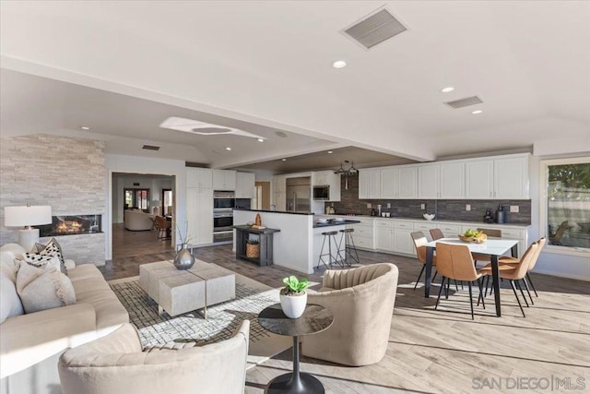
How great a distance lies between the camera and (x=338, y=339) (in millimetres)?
2379

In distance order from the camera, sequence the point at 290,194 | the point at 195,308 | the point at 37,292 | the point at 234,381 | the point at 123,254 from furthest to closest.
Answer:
the point at 290,194 > the point at 123,254 > the point at 195,308 > the point at 37,292 > the point at 234,381

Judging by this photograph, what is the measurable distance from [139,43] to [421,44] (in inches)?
95.0

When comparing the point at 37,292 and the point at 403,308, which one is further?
the point at 403,308

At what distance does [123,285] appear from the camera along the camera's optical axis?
14.7 ft

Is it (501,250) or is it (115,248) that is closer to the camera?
(501,250)

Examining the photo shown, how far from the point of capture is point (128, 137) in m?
6.24

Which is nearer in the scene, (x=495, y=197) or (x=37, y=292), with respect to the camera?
(x=37, y=292)

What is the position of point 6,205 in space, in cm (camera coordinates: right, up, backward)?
(-507, -15, -489)

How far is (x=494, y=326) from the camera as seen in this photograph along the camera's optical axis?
3.09m

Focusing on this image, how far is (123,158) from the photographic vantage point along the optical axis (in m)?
7.00

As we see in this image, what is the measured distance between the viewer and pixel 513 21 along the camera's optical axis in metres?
2.12

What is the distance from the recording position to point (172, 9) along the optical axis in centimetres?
200

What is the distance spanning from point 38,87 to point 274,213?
423cm

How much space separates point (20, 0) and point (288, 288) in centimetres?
254

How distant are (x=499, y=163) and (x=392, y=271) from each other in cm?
470

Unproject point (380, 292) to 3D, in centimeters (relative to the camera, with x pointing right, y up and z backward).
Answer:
(72, -81, -233)

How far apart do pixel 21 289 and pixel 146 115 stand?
11.2 ft

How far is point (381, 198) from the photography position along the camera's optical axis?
25.6ft

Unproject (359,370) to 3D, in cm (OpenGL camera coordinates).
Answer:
(54, -145, -233)

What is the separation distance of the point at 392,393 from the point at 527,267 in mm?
2803

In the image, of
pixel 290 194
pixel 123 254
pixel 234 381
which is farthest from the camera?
pixel 290 194

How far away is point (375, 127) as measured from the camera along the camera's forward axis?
480 centimetres
